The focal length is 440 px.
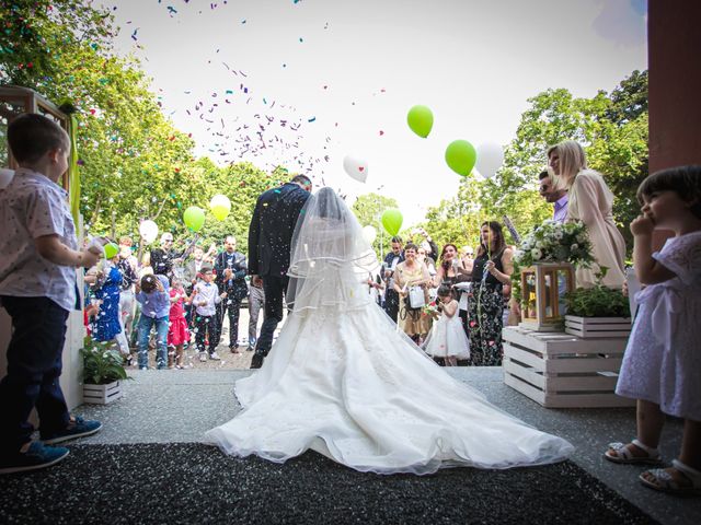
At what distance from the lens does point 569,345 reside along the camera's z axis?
3061 mm

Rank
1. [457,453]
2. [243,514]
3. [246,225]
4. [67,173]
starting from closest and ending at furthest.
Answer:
[243,514]
[457,453]
[67,173]
[246,225]

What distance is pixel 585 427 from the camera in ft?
9.11

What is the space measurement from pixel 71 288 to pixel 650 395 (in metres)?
3.02

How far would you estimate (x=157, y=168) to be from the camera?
14.6 metres

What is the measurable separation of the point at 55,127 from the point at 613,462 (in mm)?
3463

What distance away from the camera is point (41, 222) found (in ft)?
7.27

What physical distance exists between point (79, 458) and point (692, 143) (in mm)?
4180

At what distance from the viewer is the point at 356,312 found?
353cm

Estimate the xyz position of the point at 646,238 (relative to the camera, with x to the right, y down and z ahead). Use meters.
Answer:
(1.36, -0.11, 2.02)

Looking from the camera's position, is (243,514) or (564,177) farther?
(564,177)

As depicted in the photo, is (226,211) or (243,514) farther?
(226,211)

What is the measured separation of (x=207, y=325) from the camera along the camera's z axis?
688cm

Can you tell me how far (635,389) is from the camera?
2148mm

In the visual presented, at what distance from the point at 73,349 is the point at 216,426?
1.26 meters

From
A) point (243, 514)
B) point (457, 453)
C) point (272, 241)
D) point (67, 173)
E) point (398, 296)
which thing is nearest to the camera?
point (243, 514)

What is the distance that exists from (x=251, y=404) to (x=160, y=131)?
15387 millimetres

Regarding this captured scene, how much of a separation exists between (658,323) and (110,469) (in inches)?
108

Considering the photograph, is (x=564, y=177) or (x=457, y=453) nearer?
(x=457, y=453)

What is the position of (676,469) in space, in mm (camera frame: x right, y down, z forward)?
(1445, 920, 1955)

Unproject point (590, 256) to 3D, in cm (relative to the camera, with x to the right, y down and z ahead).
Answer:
(182, -5, 334)

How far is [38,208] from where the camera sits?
2.23 metres

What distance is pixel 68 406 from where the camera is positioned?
313 centimetres
